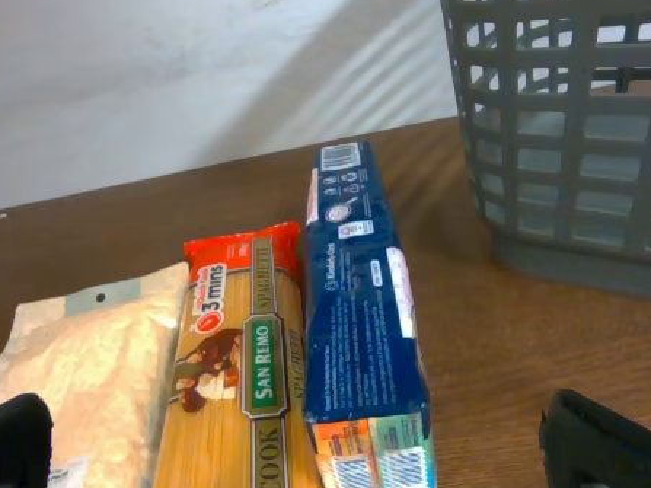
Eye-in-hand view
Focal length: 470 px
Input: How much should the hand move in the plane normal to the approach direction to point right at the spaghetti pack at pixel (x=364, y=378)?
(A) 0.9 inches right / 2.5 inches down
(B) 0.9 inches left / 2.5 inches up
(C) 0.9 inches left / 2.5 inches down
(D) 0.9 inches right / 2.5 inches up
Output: (A) 0.9 inches right / 2.5 inches down
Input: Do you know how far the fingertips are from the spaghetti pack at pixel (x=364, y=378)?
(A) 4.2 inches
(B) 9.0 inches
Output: (A) 4.2 inches
